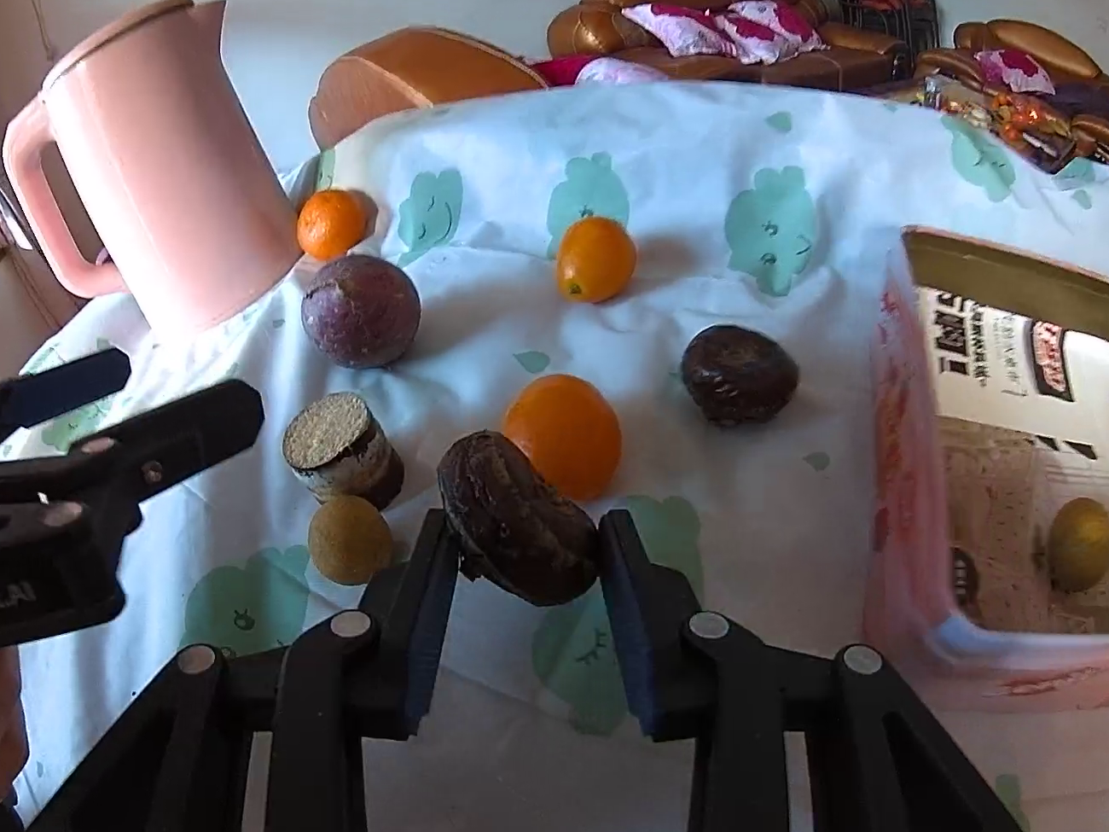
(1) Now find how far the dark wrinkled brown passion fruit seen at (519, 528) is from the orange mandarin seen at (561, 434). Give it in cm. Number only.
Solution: 4.8
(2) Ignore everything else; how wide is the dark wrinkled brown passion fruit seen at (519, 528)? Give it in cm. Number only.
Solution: 2.7
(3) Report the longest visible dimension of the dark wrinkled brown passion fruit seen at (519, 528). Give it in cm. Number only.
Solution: 4.2
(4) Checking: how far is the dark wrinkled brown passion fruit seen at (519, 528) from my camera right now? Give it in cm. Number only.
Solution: 10.3
